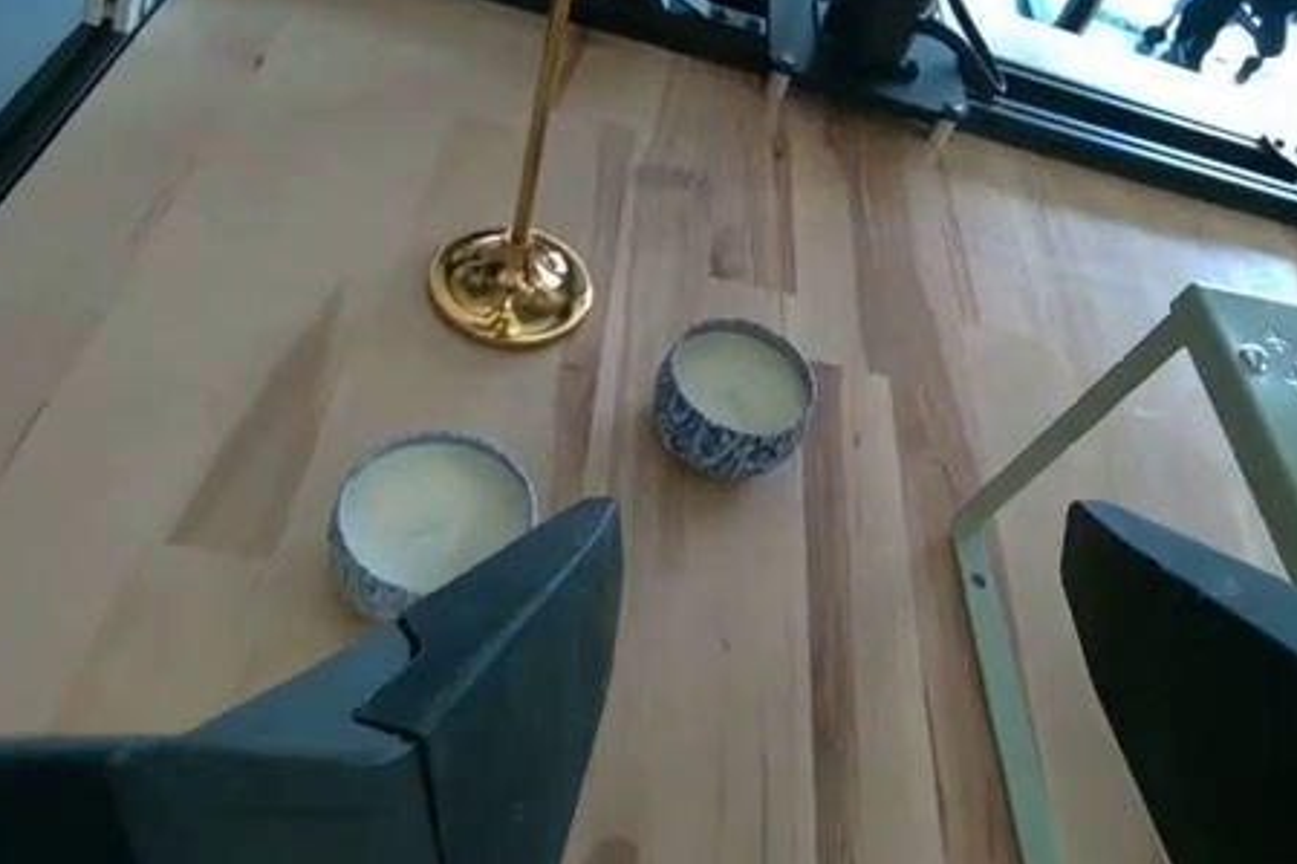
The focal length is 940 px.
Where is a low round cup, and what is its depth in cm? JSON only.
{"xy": [379, 588], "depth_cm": 26.9}
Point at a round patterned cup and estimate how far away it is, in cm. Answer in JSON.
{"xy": [738, 388], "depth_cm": 36.1}
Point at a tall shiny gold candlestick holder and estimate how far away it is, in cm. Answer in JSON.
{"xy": [506, 275], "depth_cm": 38.1}
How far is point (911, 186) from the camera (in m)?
0.54
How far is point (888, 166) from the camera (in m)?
0.54
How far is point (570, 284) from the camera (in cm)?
39.8
